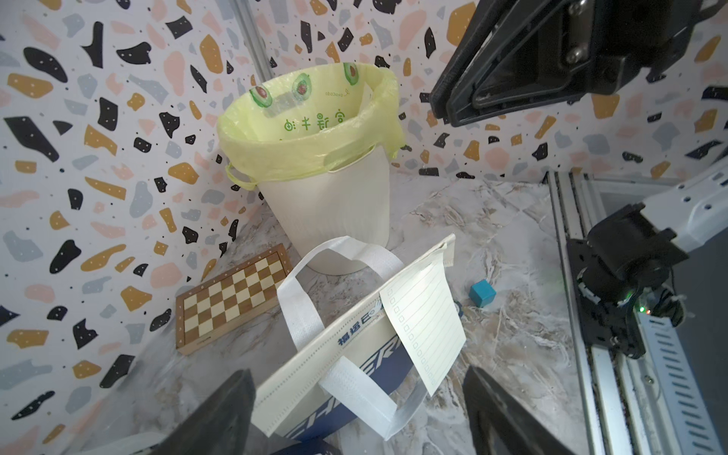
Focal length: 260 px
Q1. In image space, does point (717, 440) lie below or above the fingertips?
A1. Below

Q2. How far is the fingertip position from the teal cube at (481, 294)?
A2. 0.402 m

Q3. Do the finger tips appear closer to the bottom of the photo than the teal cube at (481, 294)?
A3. Yes

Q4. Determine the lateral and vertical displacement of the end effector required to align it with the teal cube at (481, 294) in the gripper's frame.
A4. 0.209 m to the right, then 0.192 m down

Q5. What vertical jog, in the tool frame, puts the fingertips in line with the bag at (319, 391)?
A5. 0.104 m down

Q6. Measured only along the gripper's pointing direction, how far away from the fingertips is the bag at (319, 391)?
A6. 0.066 m

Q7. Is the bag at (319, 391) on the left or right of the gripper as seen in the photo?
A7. Left

